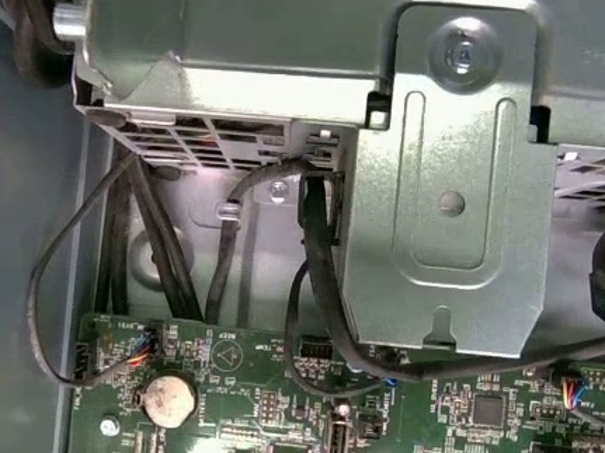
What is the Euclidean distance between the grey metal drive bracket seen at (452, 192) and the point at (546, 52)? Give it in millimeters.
Around 42 millimeters.
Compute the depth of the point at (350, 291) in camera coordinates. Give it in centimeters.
The point at (350, 291) sits about 13.5 centimeters away.
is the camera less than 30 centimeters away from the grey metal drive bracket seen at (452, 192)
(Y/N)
Y.
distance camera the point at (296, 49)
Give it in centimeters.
That's 14.1 centimeters.
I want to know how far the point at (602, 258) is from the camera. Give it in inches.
Maybe 7.7 inches.
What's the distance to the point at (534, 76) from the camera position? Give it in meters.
Close to 0.142 meters.
